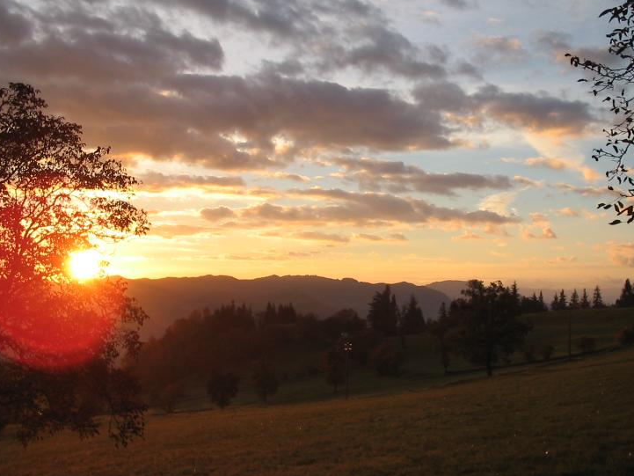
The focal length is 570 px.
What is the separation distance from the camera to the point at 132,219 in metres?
18.7

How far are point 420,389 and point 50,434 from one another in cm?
5714

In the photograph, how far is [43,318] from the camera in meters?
17.3

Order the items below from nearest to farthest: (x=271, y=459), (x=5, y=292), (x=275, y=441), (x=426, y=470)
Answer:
(x=5, y=292)
(x=426, y=470)
(x=271, y=459)
(x=275, y=441)

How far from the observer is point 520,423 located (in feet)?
93.3

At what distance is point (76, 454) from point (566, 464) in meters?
31.6

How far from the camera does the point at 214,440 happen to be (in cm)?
3831

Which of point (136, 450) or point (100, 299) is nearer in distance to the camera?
point (100, 299)

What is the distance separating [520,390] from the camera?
43.5 meters

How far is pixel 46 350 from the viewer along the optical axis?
58.1 ft

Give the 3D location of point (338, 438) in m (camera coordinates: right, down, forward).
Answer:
(1.28, 10.98, 31.98)

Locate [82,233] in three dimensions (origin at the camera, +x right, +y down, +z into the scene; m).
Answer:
(-7.08, -0.16, 17.98)

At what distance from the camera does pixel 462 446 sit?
24.5 metres

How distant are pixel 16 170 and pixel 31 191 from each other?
76 cm

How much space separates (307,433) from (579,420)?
53.6ft

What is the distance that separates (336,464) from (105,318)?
39.4ft

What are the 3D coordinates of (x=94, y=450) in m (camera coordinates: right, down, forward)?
(-14.70, 14.06, 40.11)

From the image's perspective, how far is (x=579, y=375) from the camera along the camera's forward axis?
46.9 meters

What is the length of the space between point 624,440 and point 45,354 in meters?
20.4

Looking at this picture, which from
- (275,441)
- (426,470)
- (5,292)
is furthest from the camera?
(275,441)

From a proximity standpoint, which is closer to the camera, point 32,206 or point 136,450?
point 32,206

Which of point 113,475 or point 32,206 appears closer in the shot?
point 32,206

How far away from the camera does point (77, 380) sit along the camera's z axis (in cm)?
1856
